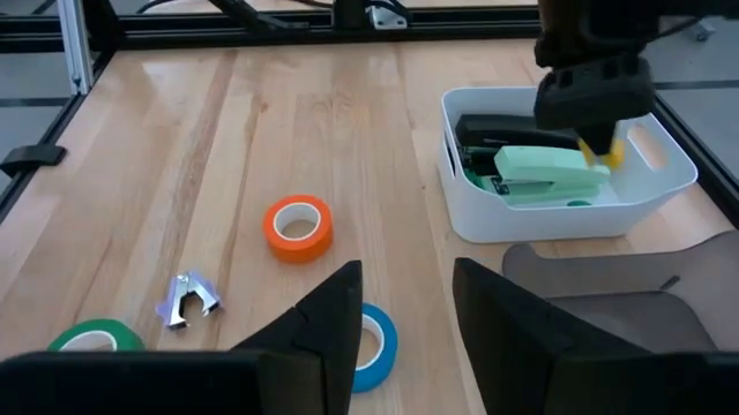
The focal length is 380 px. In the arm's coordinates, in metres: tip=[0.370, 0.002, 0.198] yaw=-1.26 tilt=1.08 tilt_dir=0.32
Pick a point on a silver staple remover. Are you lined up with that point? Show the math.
Silver staple remover: pixel (183, 289)
Going straight down, the gripper lands: below the picture
Error right in the picture: about -0.167 m
Error up in the picture: about 0.092 m
Picture right, in the arm's axes = (cos(yaw), sin(yaw)) = (cos(-1.26), sin(-1.26)) = (0.306, -0.952)
Picture up, in the arm's axes = (-sin(yaw), cos(yaw)) = (0.952, 0.306)
Move = error right * picture right + error up * picture up = -0.167 * (0.306, -0.952) + 0.092 * (0.952, 0.306) = (0.036, 0.187) m
New position = tip + move = (0.370, 0.002) + (0.036, 0.187) = (0.406, 0.189) m
Length of the move = sqrt(0.036^2 + 0.187^2) = 0.190 m
Lined up (within 0.02 m)? 0.190 >= 0.02, so no
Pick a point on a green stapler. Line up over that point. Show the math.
Green stapler: pixel (543, 173)
Going straight down, the gripper lands: below the picture
Error right in the picture: about 0.147 m
Error up in the picture: about 0.196 m
Picture right, in the arm's axes = (cos(yaw), sin(yaw)) = (cos(-1.26), sin(-1.26)) = (0.306, -0.952)
Picture up, in the arm's axes = (-sin(yaw), cos(yaw)) = (0.952, 0.306)
Move = error right * picture right + error up * picture up = 0.147 * (0.306, -0.952) + 0.196 * (0.952, 0.306) = (0.232, -0.080) m
New position = tip + move = (0.370, 0.002) + (0.232, -0.080) = (0.602, -0.078) m
Length of the move = sqrt(0.232^2 + (-0.080)^2) = 0.245 m
Already lined up (within 0.02 m)? 0.245 >= 0.02, so no
